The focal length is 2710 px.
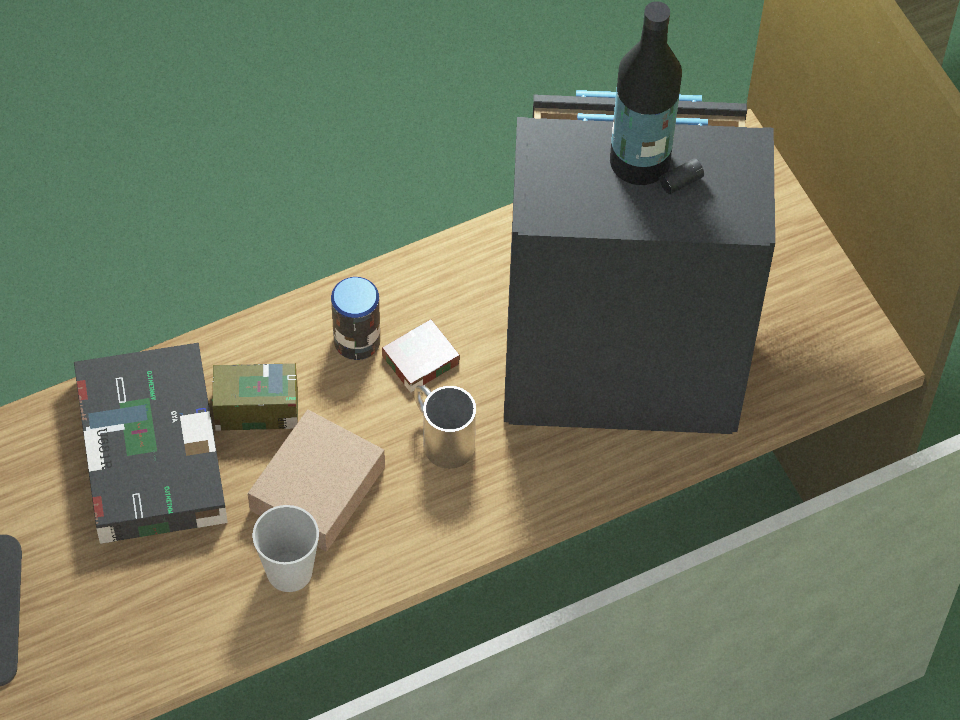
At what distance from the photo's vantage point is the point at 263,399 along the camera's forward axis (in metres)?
3.679

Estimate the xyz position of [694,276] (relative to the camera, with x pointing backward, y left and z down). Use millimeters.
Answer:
(-3397, -269, -105)

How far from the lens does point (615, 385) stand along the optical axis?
364.0cm

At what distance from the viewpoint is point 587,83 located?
490.2cm

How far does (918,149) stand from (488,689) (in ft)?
2.947

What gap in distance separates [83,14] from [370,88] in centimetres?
55.3

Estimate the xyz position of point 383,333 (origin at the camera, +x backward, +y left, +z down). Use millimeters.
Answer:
(-3817, 136, -37)

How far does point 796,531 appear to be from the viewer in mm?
3552

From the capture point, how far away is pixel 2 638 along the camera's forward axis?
3559 mm

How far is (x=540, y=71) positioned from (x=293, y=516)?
1.572 metres

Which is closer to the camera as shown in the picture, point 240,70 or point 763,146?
point 763,146

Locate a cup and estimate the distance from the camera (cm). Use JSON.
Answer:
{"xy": [287, 546], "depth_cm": 362.5}

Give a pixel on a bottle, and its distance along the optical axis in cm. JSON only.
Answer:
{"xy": [646, 103], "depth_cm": 322.3}

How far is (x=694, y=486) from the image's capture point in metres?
4.487

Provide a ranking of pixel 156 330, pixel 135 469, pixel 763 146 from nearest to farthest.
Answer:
pixel 763 146 < pixel 135 469 < pixel 156 330

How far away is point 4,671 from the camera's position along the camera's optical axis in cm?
353.5

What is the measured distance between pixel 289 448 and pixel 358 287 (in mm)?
242

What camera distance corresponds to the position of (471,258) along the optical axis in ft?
12.738

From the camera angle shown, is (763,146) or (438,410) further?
(438,410)
